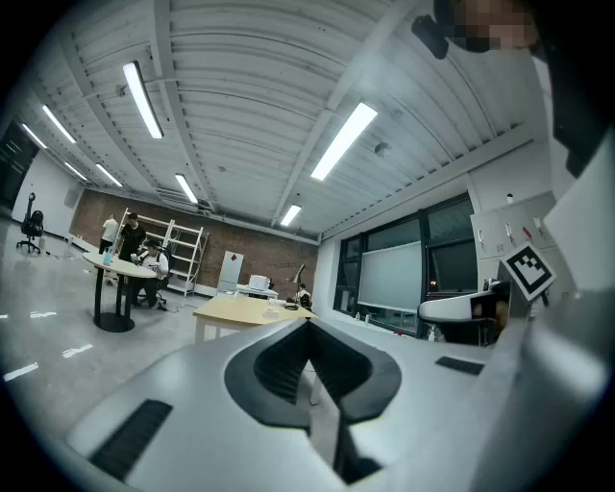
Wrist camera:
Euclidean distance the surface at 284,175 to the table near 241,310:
2.42 meters
